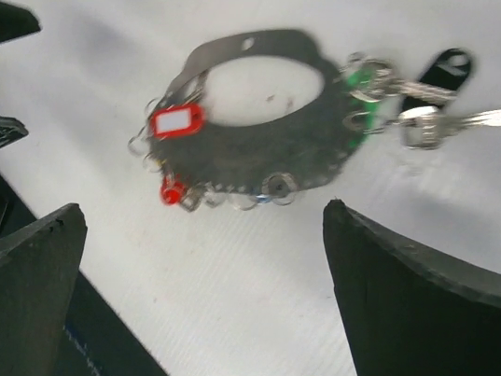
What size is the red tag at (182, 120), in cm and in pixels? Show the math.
Physical span: about 4.3 cm
Endpoints: (151, 125), (203, 117)
Apparent span = sqrt((203 - 151)^2 + (125 - 117)^2) = 53 px
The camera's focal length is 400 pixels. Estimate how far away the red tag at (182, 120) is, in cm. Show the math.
Depth = focal length * physical span / apparent span = 400 * 4.3 / 53 = 32.5 cm
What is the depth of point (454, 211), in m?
0.222
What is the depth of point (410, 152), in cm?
23.7
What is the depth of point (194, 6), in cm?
33.5
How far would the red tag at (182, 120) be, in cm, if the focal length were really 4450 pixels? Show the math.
Depth = focal length * physical span / apparent span = 4450 * 4.3 / 53 = 361.0 cm
